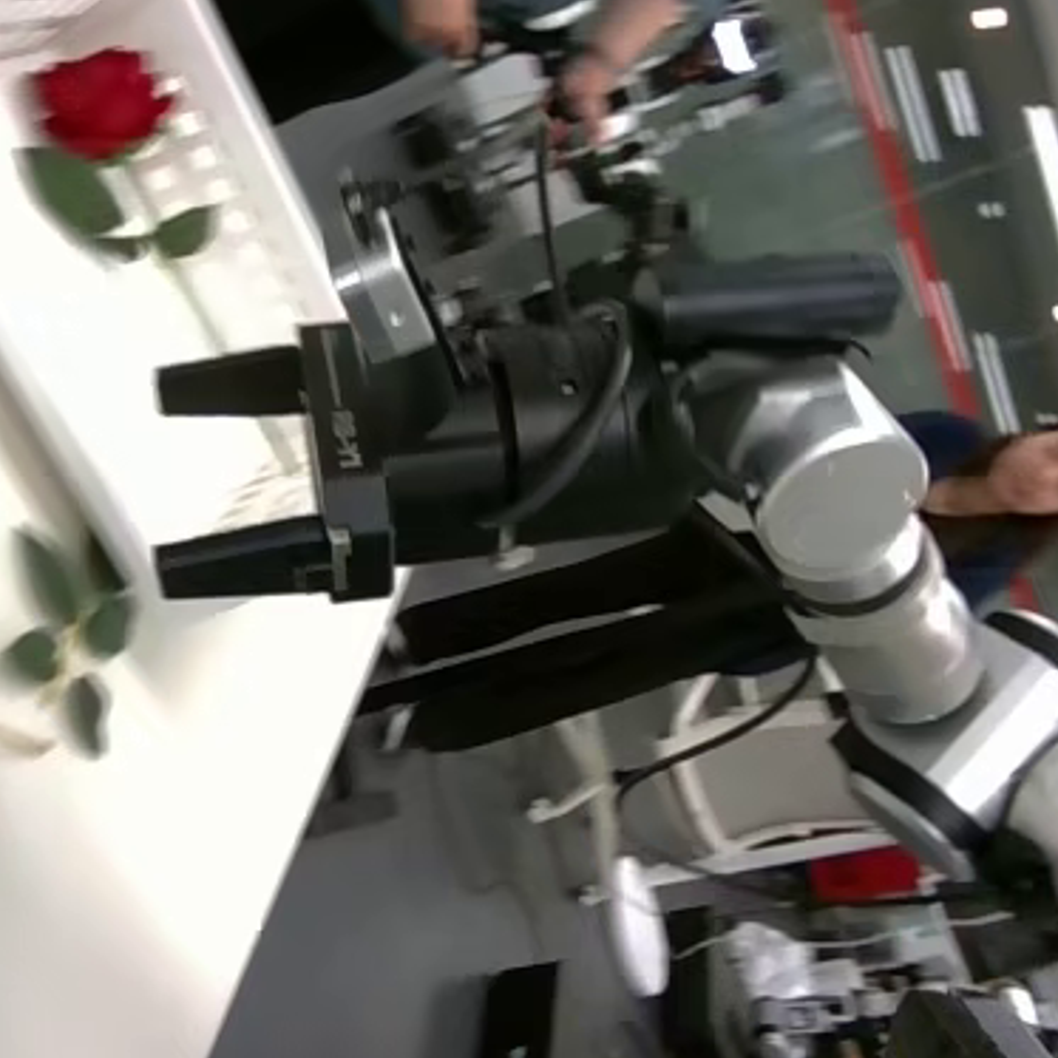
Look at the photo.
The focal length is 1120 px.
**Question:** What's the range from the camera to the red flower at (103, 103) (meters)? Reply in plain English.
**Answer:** From the viewpoint of this photo, the red flower at (103, 103) is 0.692 m away.

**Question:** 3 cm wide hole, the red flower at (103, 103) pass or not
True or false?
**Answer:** False.

